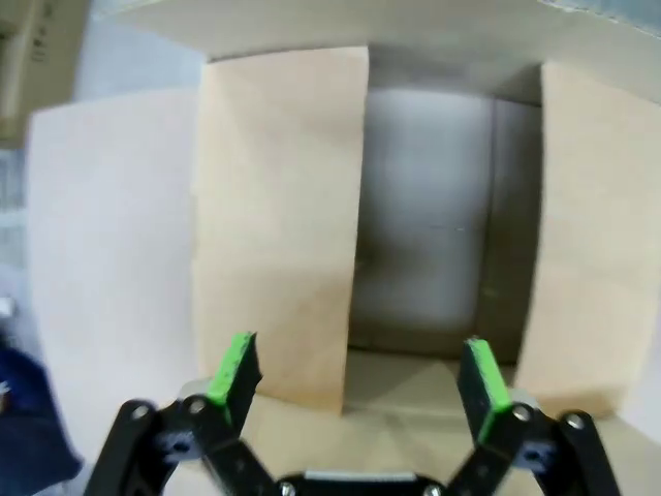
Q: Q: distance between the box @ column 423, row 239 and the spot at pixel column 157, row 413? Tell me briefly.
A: It's about 28.3 cm.
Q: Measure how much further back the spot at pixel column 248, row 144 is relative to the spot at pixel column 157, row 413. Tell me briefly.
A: Roughly 14.4 cm farther from the camera.
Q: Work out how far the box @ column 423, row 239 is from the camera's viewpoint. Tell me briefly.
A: Close to 33.2 cm.
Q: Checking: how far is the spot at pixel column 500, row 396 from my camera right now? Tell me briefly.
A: I'd estimate 9.7 cm.
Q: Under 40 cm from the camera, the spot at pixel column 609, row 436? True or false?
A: True
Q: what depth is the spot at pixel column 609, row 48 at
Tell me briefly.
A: That's 13.1 cm.
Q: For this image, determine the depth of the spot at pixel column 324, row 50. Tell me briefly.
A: Its depth is about 20.7 cm.
